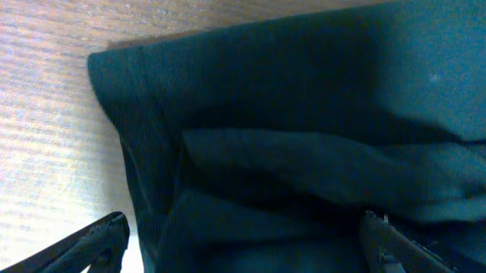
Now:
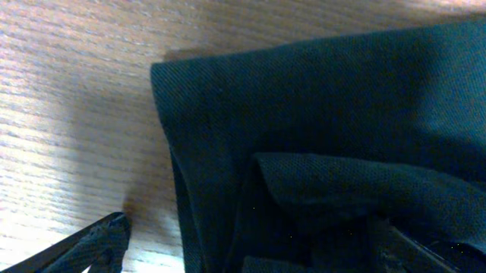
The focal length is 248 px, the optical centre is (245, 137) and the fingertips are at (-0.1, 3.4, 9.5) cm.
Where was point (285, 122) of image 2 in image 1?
[206, 101]
